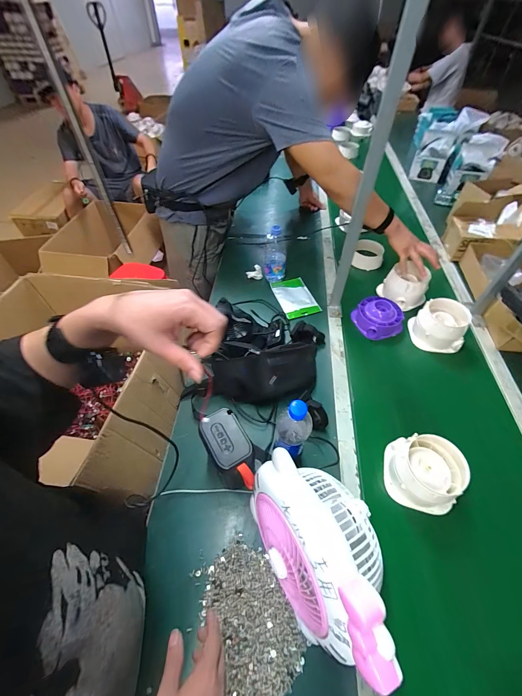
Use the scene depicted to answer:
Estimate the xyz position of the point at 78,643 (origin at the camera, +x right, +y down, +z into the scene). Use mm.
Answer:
(-156, 252, 243)

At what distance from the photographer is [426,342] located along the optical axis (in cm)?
82.4

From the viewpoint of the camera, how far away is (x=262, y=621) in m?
0.470

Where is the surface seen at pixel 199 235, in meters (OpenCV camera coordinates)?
(-0.232, -0.423, 1.066)

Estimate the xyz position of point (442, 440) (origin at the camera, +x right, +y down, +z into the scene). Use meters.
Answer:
(0.381, 0.193, 0.596)

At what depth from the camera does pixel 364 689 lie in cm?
43.8

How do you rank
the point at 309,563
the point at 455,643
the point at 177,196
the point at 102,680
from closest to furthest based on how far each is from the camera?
the point at 102,680 → the point at 309,563 → the point at 455,643 → the point at 177,196

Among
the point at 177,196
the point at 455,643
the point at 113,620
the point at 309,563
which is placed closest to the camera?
the point at 113,620

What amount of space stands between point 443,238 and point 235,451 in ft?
3.730

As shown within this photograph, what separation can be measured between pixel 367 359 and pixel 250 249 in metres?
0.586

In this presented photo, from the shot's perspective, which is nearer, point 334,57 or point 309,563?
point 309,563

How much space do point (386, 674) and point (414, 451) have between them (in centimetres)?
38.9

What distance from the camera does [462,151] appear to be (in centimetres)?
124.7

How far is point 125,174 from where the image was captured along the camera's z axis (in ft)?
6.272

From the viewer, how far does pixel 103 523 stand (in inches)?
17.84

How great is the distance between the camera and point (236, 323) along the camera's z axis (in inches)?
34.41

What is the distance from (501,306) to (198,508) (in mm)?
877

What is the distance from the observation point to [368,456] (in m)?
0.865

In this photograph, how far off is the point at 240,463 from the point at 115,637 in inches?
9.98

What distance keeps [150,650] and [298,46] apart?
4.265ft

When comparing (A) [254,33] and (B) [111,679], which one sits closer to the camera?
(B) [111,679]

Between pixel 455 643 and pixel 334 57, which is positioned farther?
pixel 334 57

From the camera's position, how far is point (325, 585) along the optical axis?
33.3cm
